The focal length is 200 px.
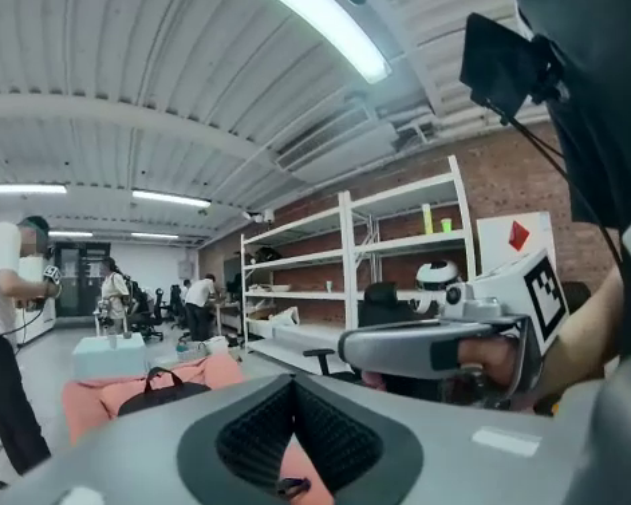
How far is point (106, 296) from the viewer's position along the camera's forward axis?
77.02 inches

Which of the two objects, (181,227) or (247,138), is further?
(181,227)

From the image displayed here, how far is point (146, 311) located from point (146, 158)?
133.66 inches

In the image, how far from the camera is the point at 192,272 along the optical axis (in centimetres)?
547.2

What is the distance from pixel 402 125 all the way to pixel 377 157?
1.726ft

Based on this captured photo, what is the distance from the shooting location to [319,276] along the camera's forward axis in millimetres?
2935

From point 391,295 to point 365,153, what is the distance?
172.1 cm

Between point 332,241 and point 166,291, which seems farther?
point 166,291

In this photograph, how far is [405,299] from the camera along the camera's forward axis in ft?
4.75

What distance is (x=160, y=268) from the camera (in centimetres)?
514.8

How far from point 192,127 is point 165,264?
5112 mm

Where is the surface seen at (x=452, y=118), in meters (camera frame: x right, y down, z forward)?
(1.267, -1.242, 1.563)

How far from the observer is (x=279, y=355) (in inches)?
99.82

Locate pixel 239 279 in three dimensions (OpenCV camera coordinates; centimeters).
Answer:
(-153.7, 52.8, 386.9)

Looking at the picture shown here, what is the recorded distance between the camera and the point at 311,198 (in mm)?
3203

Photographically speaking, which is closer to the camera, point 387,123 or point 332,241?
point 387,123

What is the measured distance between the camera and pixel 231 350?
9.948 feet

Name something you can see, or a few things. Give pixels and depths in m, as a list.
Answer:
- backpack [164,391]: 0.347 m
